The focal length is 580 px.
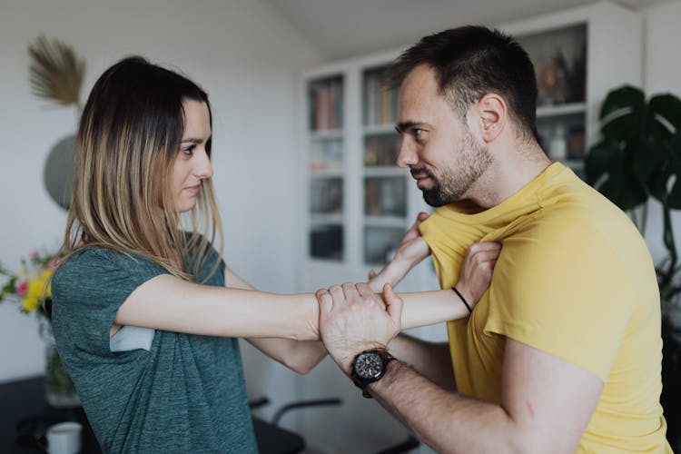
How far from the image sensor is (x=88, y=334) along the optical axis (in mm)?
1105

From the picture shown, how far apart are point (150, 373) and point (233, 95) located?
8.89ft

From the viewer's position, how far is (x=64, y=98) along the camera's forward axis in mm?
2834

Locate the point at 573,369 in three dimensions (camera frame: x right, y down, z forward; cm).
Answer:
(38, 23, 93)

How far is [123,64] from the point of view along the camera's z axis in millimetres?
1259

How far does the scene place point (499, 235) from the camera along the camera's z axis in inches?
48.1

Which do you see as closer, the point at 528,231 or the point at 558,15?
the point at 528,231

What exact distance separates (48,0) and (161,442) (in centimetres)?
247

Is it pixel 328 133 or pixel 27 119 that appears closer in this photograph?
pixel 27 119

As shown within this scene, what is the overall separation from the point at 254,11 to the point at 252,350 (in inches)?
86.2

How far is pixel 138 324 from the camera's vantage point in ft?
3.76

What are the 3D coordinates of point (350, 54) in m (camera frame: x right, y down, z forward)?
(0.07, -1.16, 3.88)

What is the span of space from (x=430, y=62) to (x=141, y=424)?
3.28 ft

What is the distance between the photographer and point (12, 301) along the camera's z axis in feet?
8.63

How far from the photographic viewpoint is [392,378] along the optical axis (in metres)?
1.14

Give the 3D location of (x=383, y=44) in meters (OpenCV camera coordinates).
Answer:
(0.27, -1.14, 3.62)

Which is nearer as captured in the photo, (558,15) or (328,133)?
(558,15)

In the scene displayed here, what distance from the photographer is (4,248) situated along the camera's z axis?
2.71m

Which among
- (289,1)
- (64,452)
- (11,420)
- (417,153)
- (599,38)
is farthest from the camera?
(289,1)

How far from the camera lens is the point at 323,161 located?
391cm

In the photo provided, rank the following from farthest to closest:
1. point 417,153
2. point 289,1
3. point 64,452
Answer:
point 289,1 > point 64,452 > point 417,153

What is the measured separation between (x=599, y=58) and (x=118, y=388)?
230cm

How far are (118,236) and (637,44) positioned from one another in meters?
2.43
